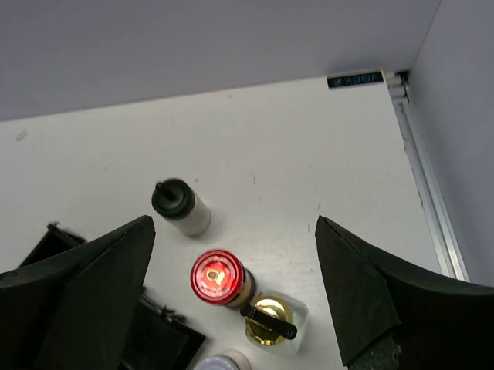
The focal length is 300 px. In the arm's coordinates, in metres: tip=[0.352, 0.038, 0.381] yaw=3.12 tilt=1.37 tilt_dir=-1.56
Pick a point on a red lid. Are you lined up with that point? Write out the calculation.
Red lid: pixel (217, 274)
Spot straight below the gripper: (284, 307)
Error right in the picture ≈ -0.072 m
Error up in the picture ≈ 0.024 m
Picture right, in the arm's axes = (cos(yaw), sin(yaw)) = (cos(3.12), sin(3.12)) = (-1.000, 0.022)
Picture up, in the arm's axes = (-sin(yaw), cos(yaw)) = (-0.022, -1.000)
Move = error right × picture right + error up × picture up = -0.072 × (-1.000, 0.022) + 0.024 × (-0.022, -1.000) = (0.071, -0.026) m
Target = tip + move = (0.352, 0.038) + (0.071, -0.026) = (0.423, 0.012) m
Length of the move = √(0.071² + (-0.026)²) = 0.076 m
Lined up (within 0.02 m)? 0.076 ≥ 0.02, so no
